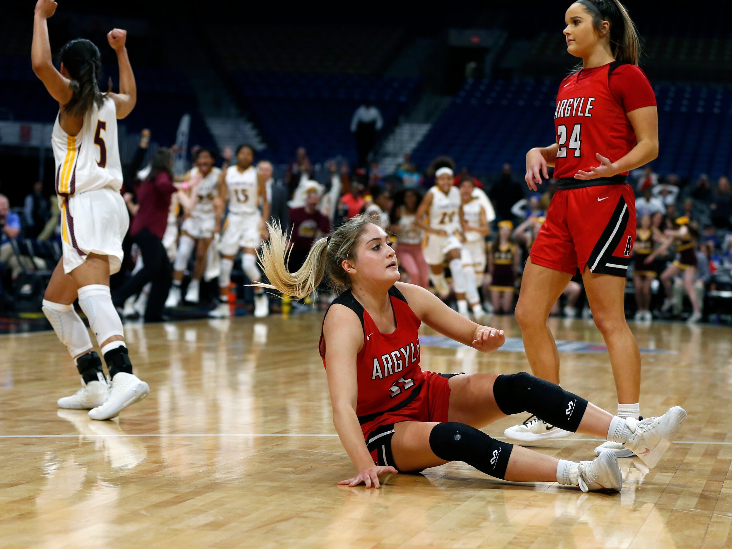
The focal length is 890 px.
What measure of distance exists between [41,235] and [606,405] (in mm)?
10907

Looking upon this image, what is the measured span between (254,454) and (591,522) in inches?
53.7

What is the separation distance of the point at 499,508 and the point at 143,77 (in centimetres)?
2262

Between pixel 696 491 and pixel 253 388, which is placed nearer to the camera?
pixel 696 491

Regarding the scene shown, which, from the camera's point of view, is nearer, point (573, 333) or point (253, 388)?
point (253, 388)

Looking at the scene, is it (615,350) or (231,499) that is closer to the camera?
(231,499)

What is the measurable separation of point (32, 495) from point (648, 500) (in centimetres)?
183

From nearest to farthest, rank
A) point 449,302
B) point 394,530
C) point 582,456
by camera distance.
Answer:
point 394,530 < point 582,456 < point 449,302

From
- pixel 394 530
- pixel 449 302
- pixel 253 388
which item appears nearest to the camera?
pixel 394 530

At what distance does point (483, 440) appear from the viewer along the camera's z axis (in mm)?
2740

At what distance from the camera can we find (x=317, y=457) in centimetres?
331

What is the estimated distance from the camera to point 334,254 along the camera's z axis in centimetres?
315

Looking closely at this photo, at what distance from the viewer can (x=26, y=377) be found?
5276 millimetres

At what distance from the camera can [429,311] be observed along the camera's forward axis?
3.18m

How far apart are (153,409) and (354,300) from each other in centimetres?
171

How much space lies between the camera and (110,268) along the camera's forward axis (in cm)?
432

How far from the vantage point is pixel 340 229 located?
3.15m

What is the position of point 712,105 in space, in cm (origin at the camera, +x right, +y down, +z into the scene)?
(820, -400, 2124)

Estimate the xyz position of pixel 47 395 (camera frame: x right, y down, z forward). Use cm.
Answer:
(-166, 63, 463)

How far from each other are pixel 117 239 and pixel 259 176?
6.49 m

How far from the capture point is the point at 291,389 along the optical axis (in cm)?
507

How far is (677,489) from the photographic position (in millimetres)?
2876

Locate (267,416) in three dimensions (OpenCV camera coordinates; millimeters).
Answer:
(-463, 665, 4175)
